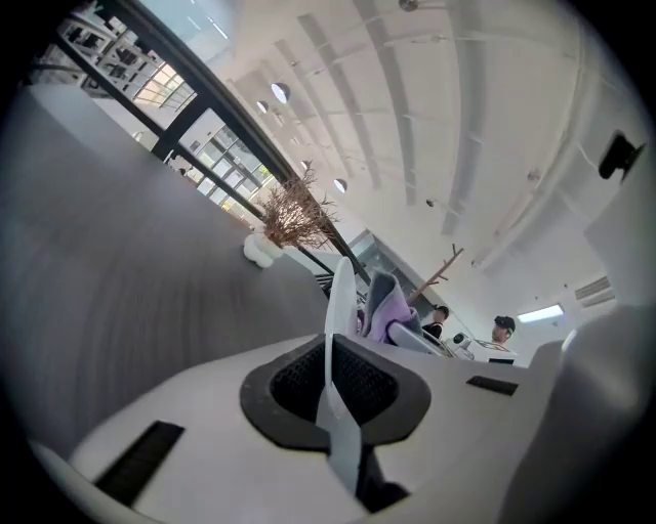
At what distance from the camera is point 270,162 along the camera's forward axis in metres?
0.503

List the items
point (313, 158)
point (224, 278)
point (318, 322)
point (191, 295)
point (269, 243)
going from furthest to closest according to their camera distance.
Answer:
point (313, 158) → point (318, 322) → point (269, 243) → point (224, 278) → point (191, 295)

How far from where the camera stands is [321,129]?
16.326ft

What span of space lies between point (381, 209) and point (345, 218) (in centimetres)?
138.3

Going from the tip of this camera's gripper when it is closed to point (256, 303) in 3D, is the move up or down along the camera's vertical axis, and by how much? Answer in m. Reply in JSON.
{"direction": "down", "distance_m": 0.041}

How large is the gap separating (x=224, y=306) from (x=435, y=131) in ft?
12.594

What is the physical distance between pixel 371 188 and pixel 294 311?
20.374 ft

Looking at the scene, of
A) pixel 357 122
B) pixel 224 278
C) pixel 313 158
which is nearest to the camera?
pixel 224 278

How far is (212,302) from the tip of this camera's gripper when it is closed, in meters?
0.213

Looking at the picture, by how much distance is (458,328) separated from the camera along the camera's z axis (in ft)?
9.729

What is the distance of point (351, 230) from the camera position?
553.8 cm

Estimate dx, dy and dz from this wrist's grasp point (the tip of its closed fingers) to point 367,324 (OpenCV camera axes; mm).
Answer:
(51, 47, 111)

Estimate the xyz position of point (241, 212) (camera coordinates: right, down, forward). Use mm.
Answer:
(-4237, -2265, 6863)

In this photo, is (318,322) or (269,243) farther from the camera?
(318,322)

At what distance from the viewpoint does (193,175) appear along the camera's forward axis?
5.433 meters

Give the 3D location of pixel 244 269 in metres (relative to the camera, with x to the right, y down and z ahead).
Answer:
(-0.200, 0.027, 0.345)

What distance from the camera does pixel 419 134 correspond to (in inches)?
97.61

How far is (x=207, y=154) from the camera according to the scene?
16.616 ft

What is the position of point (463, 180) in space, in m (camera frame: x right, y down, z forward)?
(2.658, -1.533, 2.277)

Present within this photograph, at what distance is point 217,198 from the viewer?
21.688 feet

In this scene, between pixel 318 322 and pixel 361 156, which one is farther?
pixel 361 156

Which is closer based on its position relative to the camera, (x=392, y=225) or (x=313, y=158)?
(x=392, y=225)

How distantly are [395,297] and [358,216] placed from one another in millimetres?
5706

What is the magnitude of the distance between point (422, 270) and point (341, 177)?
17.002 ft

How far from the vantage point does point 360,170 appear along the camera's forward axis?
5.398 m

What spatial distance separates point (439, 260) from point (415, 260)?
65.5 cm

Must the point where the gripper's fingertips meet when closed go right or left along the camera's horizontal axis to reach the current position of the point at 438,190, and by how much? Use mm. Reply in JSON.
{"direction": "right", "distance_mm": 2723}
